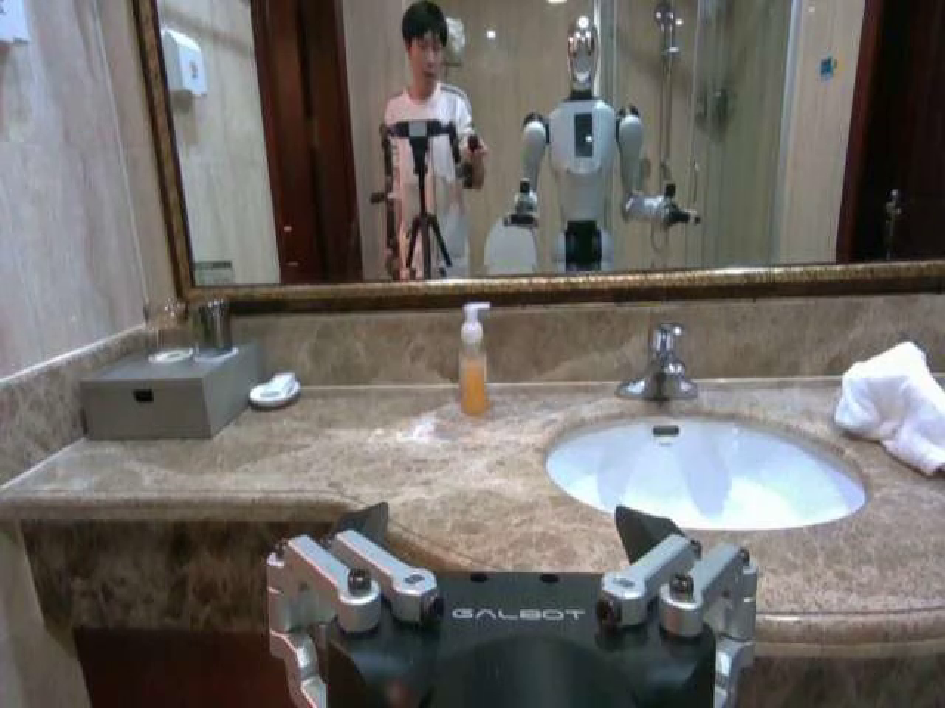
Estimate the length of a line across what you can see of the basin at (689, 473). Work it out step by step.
Real span ≈ 44.1 cm
Opposite edges: (548, 473), (852, 473)
Apparent span = 852 − 548 = 304 px
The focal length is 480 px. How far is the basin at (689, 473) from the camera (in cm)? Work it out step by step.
Depth = focal length × real span ÷ apparent span = 480 × 44.1 ÷ 304 = 69.6 cm
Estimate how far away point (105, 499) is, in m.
0.733
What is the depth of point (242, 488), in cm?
72.1
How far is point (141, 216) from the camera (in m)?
1.023
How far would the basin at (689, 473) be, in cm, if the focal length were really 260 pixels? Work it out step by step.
Depth = focal length × real span ÷ apparent span = 260 × 44.1 ÷ 304 = 37.7 cm
